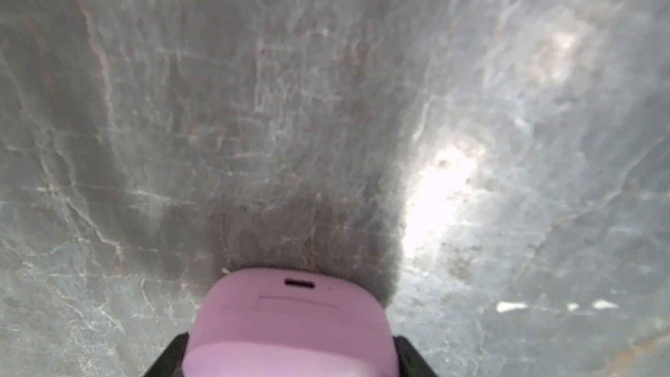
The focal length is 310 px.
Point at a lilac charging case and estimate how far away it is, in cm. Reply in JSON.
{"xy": [290, 352], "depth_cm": 7.2}
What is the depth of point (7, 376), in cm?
17.1
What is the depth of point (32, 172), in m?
0.082
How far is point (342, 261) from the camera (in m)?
0.089
